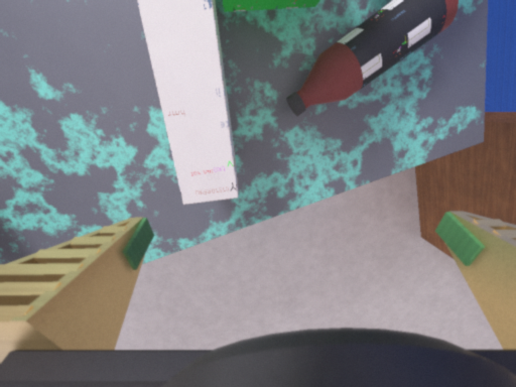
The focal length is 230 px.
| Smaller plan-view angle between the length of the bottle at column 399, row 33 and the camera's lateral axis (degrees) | 35 |
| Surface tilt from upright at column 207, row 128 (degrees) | 90 |
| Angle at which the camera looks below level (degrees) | 69 |
